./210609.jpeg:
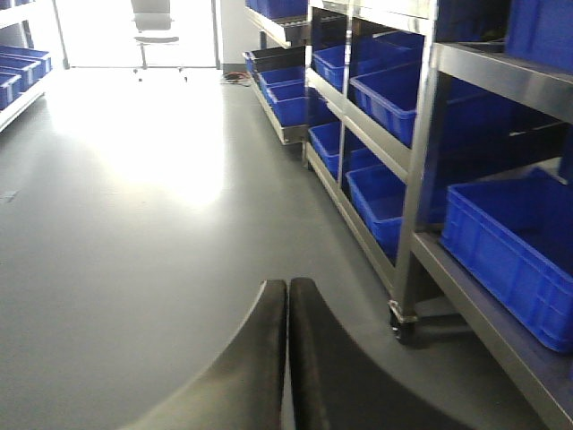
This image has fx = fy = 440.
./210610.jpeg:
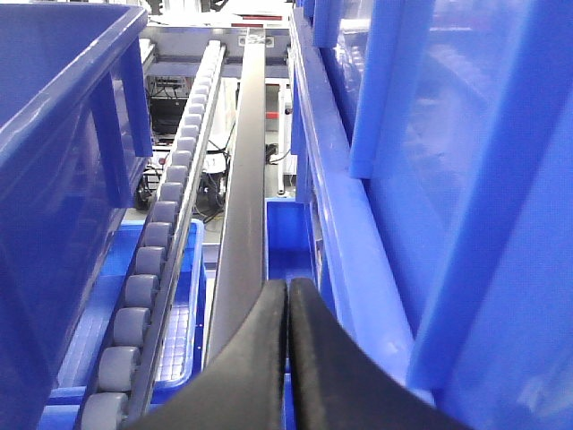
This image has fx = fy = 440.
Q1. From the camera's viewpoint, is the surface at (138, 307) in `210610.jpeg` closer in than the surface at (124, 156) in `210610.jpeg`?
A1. Yes

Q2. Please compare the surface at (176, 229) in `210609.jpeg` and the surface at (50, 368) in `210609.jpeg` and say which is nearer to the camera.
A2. The surface at (50, 368) in `210609.jpeg`

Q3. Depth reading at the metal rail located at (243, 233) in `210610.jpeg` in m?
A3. 0.41 m

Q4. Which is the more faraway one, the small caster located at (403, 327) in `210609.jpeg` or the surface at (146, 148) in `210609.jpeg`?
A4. The surface at (146, 148) in `210609.jpeg`

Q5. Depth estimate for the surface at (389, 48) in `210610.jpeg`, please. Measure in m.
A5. 0.18 m

